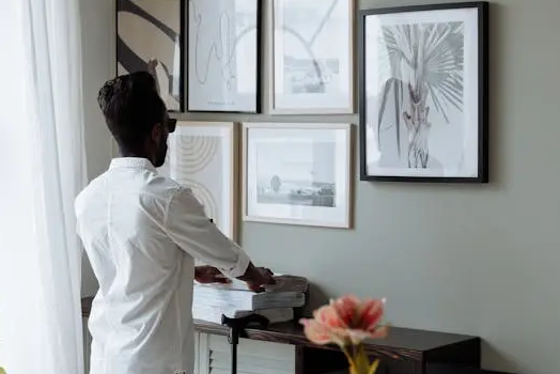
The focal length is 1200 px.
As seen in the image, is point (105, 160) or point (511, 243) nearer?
point (511, 243)

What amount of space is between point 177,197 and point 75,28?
117 cm

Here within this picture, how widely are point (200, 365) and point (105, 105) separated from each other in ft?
3.63

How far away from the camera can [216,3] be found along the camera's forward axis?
13.6ft

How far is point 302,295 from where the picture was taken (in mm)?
3901

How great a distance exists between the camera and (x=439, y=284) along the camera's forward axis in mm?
3692

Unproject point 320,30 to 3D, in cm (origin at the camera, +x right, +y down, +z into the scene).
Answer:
(13, -50, 391)

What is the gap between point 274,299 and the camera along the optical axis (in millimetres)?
3801

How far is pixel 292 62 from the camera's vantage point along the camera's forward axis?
398 centimetres

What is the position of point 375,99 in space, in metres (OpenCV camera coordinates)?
(0.30, -0.27, 3.78)

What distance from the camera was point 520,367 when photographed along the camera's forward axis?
355 centimetres

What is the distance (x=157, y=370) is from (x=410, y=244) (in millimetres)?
951

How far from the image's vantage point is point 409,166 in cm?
371

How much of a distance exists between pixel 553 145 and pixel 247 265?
936 mm

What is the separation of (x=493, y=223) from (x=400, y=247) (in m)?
0.33

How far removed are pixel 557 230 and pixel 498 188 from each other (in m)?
0.22

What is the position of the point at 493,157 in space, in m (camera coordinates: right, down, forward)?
(0.63, -0.09, 3.58)

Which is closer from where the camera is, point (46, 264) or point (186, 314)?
point (186, 314)

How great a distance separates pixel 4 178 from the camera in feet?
14.0

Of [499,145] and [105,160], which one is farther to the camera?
[105,160]

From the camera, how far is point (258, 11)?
405cm
